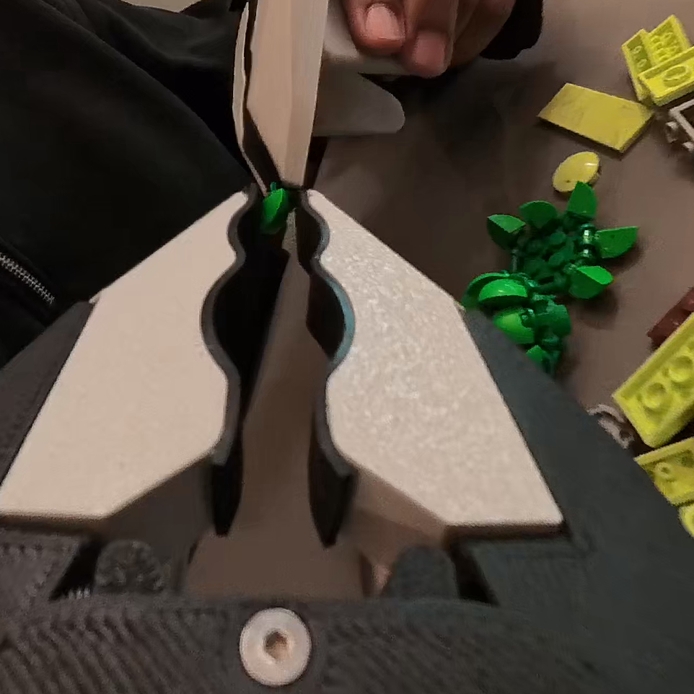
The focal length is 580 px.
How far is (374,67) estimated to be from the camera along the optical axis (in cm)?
16.3

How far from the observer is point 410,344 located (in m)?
0.09

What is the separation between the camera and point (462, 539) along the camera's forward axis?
69 millimetres

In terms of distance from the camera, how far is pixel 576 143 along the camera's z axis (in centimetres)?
20.5

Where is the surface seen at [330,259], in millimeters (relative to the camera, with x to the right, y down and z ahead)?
(-4, -17, 105)

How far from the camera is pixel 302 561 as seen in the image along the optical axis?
0.721 ft

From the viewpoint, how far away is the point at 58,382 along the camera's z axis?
0.256 feet

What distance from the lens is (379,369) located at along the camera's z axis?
8.6cm

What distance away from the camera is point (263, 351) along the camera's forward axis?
0.32m

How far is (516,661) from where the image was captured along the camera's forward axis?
2.23 inches

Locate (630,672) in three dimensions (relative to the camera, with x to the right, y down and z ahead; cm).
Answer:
(2.4, 2.8, 6.1)
